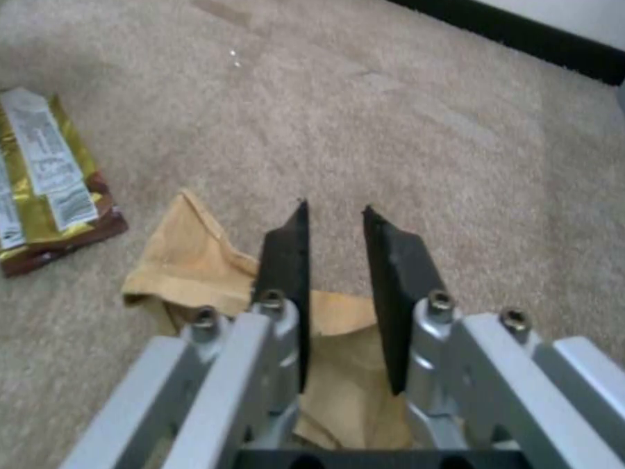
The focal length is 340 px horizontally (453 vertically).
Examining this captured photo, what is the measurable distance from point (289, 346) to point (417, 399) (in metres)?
0.036

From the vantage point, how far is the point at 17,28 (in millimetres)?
421

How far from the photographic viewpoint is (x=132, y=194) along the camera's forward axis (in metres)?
0.283

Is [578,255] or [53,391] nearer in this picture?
[53,391]

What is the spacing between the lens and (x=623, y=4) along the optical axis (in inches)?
24.50

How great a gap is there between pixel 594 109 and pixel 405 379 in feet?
2.269

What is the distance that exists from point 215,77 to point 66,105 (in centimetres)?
16.4

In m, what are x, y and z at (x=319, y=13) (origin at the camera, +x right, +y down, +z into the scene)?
(0.012, -0.323, 0.653)

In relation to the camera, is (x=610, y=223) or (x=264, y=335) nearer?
(x=264, y=335)

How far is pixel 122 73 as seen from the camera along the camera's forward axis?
399mm

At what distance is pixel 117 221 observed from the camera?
25.8cm

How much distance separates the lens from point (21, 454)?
0.538ft

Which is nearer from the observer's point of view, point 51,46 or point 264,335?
point 264,335

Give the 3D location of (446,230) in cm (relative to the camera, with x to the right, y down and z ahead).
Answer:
(12.7, -0.3, 32.2)

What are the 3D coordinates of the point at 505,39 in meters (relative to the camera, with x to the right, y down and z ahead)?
(0.412, -0.314, 0.718)

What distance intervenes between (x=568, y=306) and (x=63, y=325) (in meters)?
0.377

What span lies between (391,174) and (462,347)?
11.95 inches

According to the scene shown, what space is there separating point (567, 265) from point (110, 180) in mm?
419

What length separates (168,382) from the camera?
0.208ft

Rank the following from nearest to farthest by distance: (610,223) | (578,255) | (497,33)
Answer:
(578,255) → (610,223) → (497,33)

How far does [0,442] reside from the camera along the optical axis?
0.166m

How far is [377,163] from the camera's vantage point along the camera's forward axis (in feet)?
1.224

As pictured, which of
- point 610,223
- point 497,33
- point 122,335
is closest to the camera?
point 122,335
